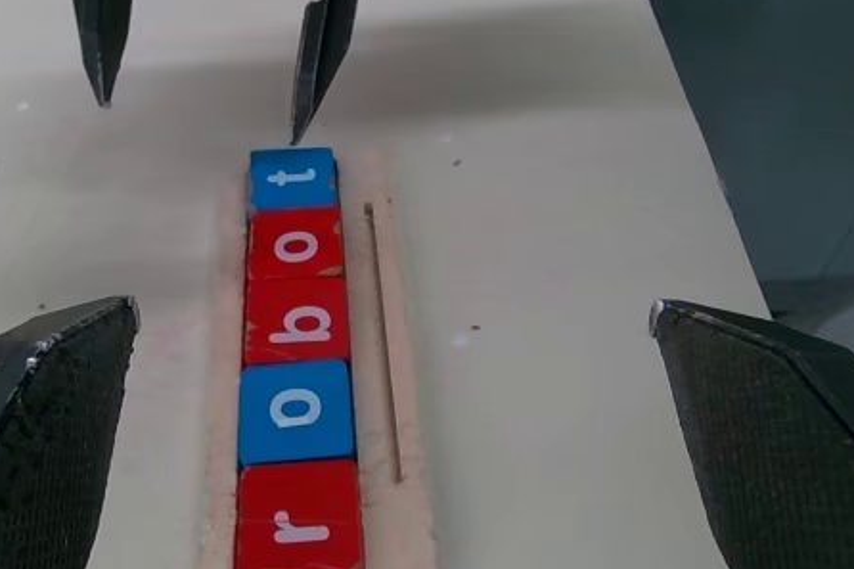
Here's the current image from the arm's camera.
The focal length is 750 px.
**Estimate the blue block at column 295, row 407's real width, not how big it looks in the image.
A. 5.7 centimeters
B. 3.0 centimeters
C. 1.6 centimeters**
B

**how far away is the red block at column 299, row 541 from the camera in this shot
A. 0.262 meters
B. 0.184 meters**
B

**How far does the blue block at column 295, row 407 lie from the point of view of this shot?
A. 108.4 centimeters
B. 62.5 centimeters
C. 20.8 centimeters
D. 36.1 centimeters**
C

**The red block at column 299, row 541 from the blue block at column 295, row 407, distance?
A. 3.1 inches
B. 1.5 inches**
B

